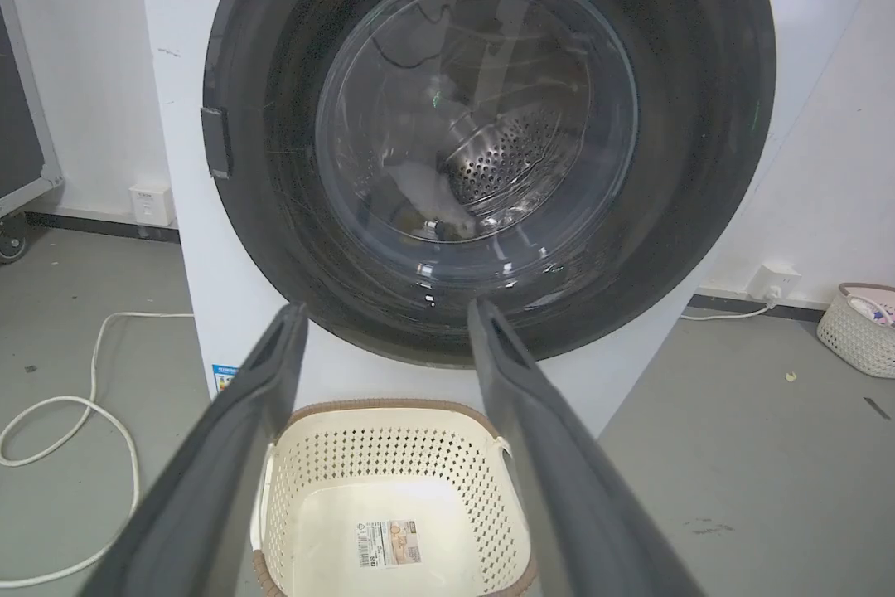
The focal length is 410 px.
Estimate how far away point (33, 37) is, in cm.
84.3
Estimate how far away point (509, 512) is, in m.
0.48
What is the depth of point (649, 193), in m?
0.38
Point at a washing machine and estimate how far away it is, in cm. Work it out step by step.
Position in the image: (442, 152)
Opposite edges: (177, 217), (736, 217)
Apparent size = 736 - 177 = 559 px
Physical size: about 56.0 cm
Distance from the camera = focal length * physical size / apparent size = 410 * 56.0 / 559 = 41.1 cm
